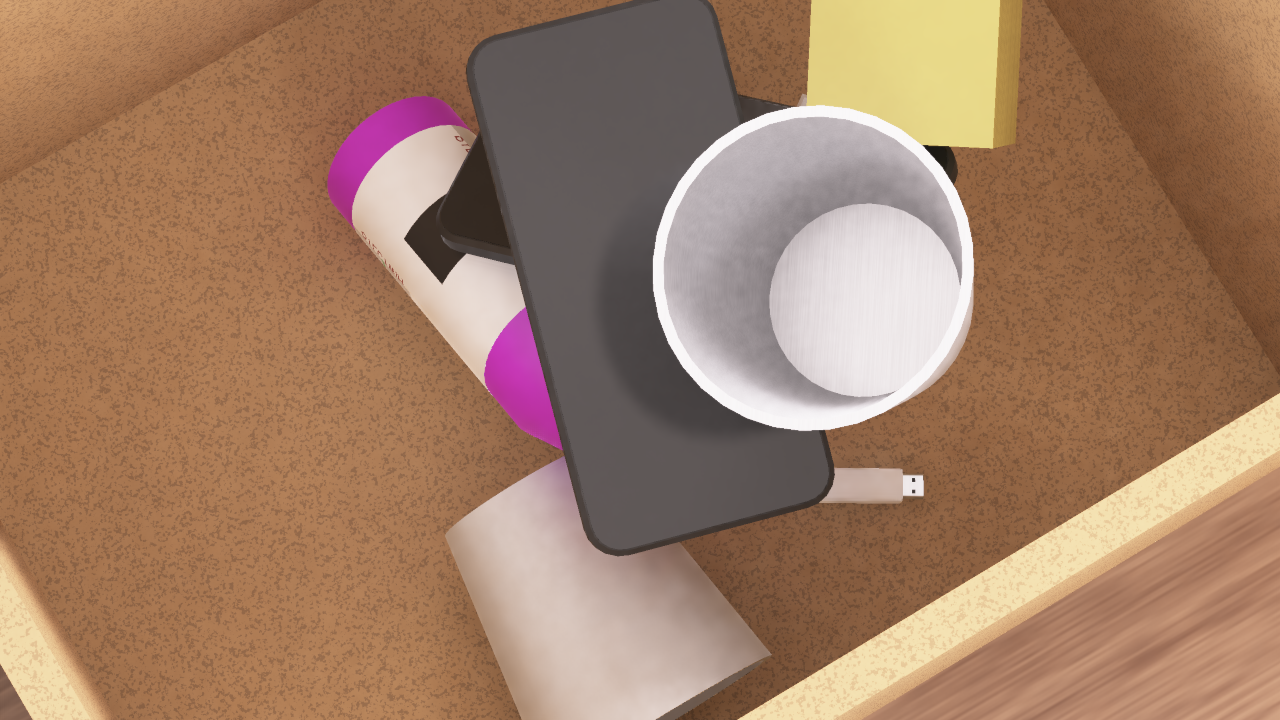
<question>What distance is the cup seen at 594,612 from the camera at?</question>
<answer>1.24 m</answer>
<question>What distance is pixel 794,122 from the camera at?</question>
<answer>1.13 m</answer>
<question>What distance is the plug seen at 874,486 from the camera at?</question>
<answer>1.32 m</answer>
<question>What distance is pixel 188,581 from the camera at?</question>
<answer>1.31 m</answer>
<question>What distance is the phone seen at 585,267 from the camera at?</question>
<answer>1.21 m</answer>
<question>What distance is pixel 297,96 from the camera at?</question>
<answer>1.34 m</answer>
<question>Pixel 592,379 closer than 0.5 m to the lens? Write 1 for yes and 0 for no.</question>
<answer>0</answer>
